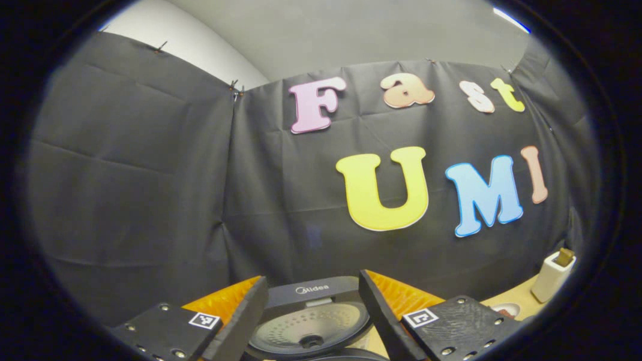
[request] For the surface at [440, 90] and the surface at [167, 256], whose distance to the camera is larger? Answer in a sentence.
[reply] It's the surface at [440, 90].
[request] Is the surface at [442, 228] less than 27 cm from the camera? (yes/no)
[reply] no
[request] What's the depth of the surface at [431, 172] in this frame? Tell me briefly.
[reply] Estimated at 65.8 cm.
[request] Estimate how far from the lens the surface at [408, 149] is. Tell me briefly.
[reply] Depth: 70.4 cm.
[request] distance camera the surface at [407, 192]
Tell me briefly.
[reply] 66.5 cm.
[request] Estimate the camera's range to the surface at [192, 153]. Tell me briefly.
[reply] Close to 70.3 cm.
